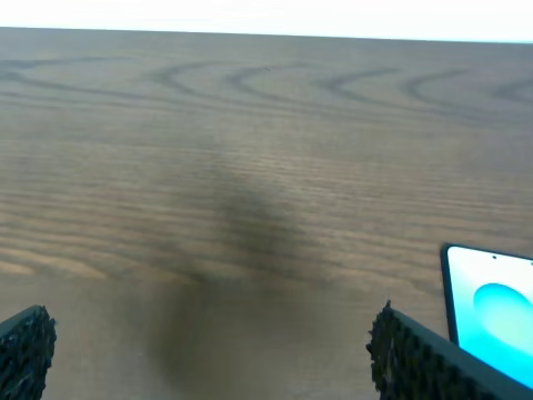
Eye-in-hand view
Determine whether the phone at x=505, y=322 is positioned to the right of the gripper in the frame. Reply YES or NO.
YES.

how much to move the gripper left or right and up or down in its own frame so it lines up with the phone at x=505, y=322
Right by 208 millimeters, then down by 119 millimeters.

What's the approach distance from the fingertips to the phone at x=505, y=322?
Roughly 121 millimeters.

